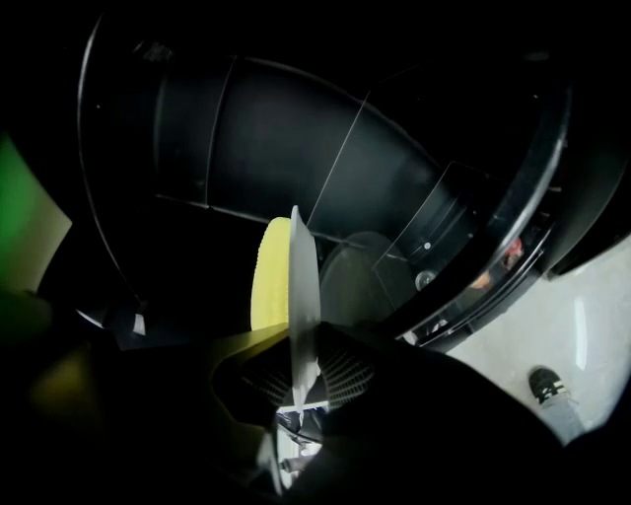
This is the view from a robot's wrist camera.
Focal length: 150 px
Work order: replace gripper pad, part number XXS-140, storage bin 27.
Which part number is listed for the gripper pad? The part number listed is XXS-140.
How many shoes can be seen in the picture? Just one
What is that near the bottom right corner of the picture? It is a person's foot in a dark shoe, with part of the leg showing.
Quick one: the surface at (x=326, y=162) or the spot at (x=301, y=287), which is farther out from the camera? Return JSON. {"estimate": "surface at (x=326, y=162)"}
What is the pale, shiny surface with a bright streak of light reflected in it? The floor
